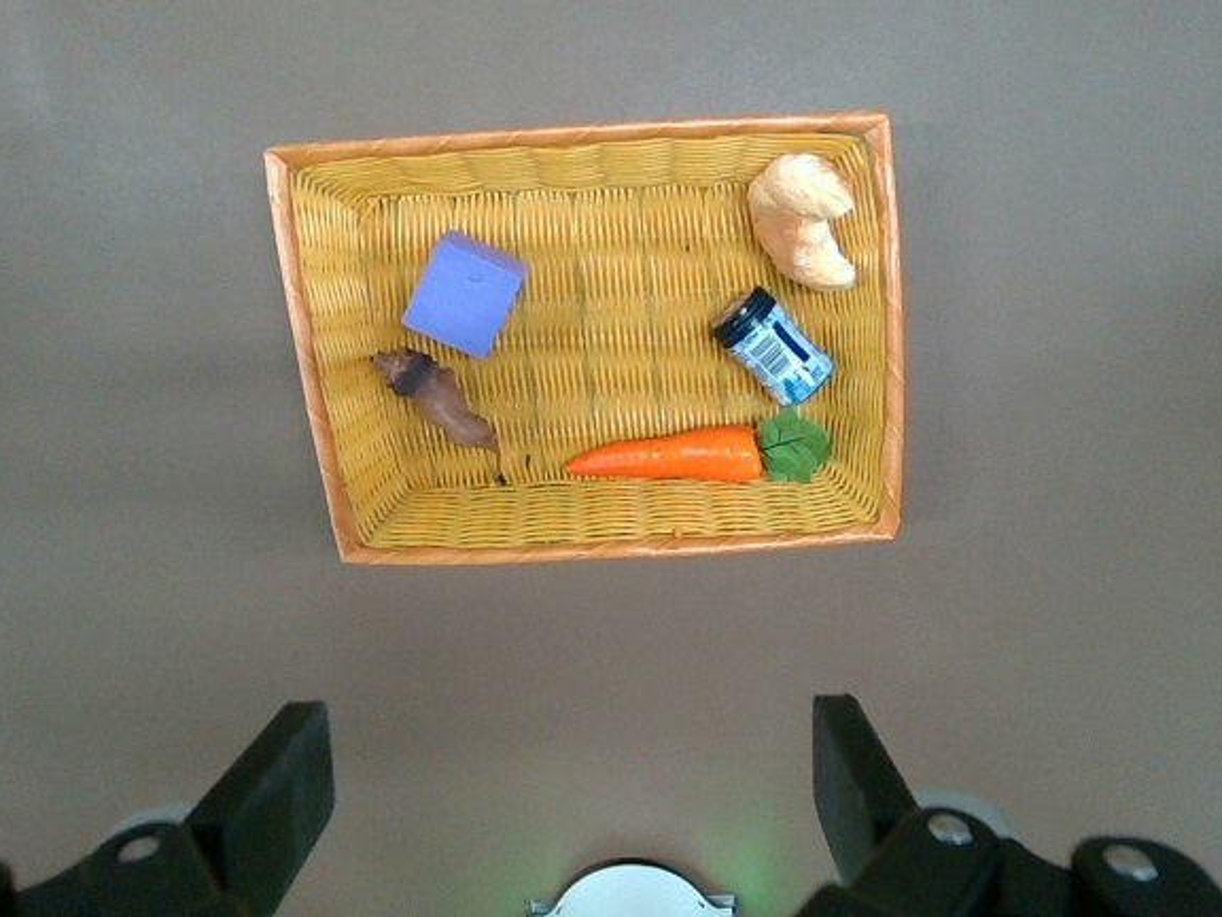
The estimated width of the basket is 39.0 cm.
From where the picture was taken, the basket is about 57.1 cm away.
